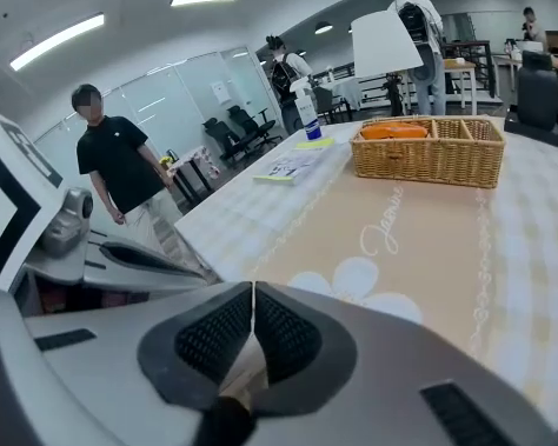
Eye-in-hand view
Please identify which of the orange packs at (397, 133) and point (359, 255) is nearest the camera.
Point (359, 255) is the nearer one.
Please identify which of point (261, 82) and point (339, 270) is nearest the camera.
Point (339, 270) is the nearer one.
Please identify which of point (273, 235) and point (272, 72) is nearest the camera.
Point (273, 235) is the nearer one.
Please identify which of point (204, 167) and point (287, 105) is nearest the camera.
Point (287, 105) is the nearer one.
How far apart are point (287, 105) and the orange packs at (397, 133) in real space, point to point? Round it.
Looks like 183 centimetres.
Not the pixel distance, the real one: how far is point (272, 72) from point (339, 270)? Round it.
Roughly 218 centimetres.
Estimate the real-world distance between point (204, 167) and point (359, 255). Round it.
approx 306 centimetres
